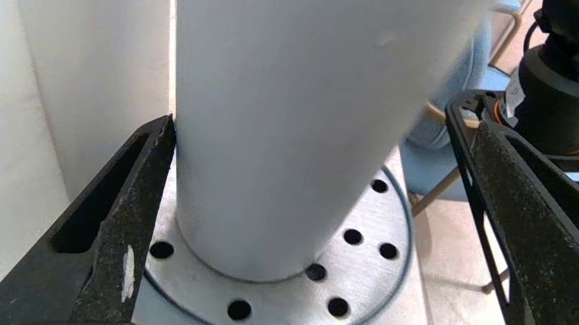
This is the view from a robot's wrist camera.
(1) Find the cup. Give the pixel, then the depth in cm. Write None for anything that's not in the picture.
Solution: (318,92), 8.2cm
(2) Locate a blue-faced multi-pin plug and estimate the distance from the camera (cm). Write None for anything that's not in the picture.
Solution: None
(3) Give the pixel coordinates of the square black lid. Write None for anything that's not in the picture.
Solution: None
